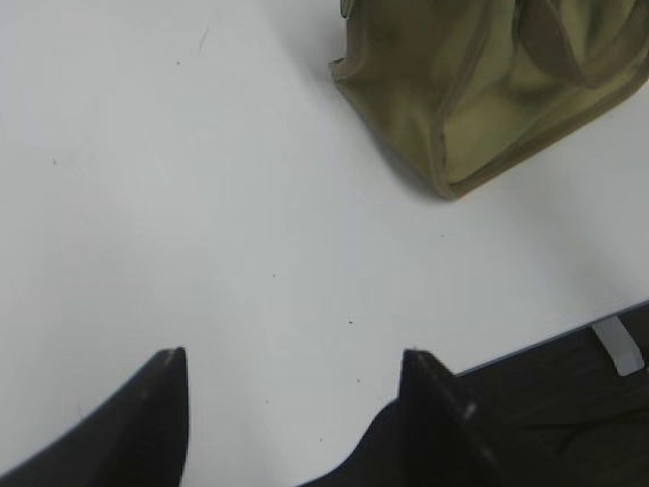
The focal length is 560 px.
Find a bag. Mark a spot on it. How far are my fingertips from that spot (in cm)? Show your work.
Where the fingertips would meet: pixel (292, 388), depth: about 12.0 cm
Bag: pixel (464, 87), depth: about 34.6 cm
Forward = object depth - fingertip depth = 34.6 - 12.0 = 22.6 cm
Right of the fingertips: about 10.9 cm
Down from the fingertips: about -12.4 cm
Total distance = sqrt(forward^2 + right^2 + down^2) = sqrt(22.6^2 + 10.9^2 + (-12.4)^2) = 28.0 cm
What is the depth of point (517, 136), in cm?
41.1
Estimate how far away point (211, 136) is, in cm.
42.8
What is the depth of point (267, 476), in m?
0.318
